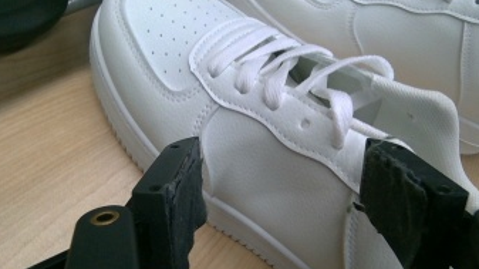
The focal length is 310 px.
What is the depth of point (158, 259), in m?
0.074
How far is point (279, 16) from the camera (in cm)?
25.5
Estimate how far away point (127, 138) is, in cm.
17.1
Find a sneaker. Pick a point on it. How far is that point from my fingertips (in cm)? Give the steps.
Where the fingertips would meet: pixel (279, 162), depth ≈ 11.2 cm
Sneaker: pixel (202, 74), depth ≈ 14.3 cm
Ahead = object depth − fingertip depth = 14.3 − 11.2 = 3.1 cm
Right of the fingertips ≈ -3.3 cm
Down from the fingertips ≈ -4.0 cm
Total distance = √(ahead² + right² + down²) = √(3.1² + (-3.3)² + (-4.0)²) = 6.0 cm
